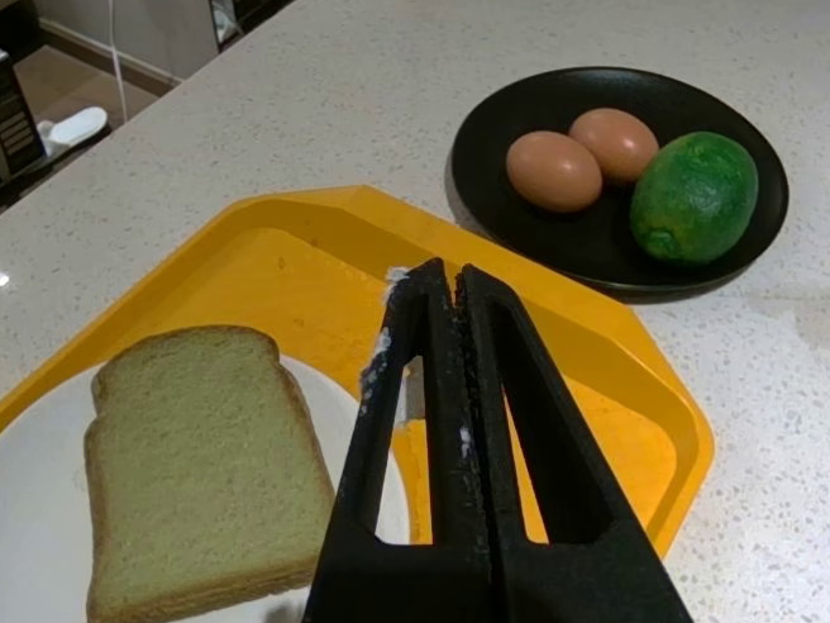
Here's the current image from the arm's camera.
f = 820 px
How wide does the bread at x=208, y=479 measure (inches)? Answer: 4.0 in wide.
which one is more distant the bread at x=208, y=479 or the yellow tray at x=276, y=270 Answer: That's the yellow tray.
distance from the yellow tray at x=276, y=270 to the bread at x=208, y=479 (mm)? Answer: 148 mm
